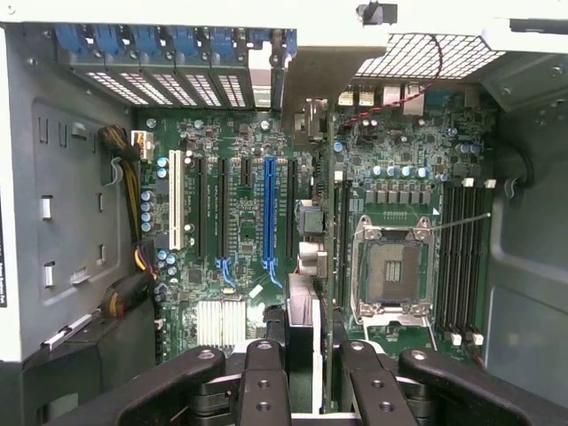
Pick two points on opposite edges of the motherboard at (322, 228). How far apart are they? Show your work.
Real size ≈ 31.6 cm
Edges: (142, 228), (488, 229)
Apparent size = √((488 - 142)² + (229 - 228)²) = 346 px
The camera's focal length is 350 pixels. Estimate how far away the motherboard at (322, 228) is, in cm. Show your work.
Depth = focal length × real size / apparent size = 350 × 31.6 / 346 = 32.0 cm
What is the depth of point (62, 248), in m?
0.209
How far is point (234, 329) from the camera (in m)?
0.319
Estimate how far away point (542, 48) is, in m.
0.181
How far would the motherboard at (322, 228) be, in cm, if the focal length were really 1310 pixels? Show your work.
Depth = focal length × real size / apparent size = 1310 × 31.6 / 346 = 119.6 cm
